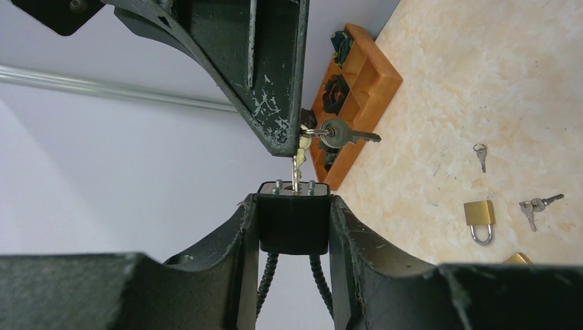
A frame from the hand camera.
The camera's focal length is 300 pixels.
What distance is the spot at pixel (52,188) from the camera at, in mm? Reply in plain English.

The spot at pixel (52,188) sits 656mm from the camera.

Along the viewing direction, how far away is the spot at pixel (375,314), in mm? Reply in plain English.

The distance between the lens and the spot at pixel (375,314) is 60mm.

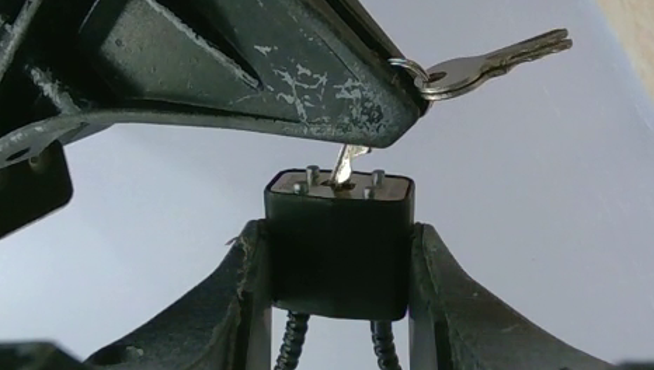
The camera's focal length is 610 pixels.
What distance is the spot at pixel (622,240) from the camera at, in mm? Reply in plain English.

The spot at pixel (622,240) sits 664mm from the camera.

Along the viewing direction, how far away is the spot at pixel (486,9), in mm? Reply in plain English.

The distance between the lens and the spot at pixel (486,9) is 756mm.

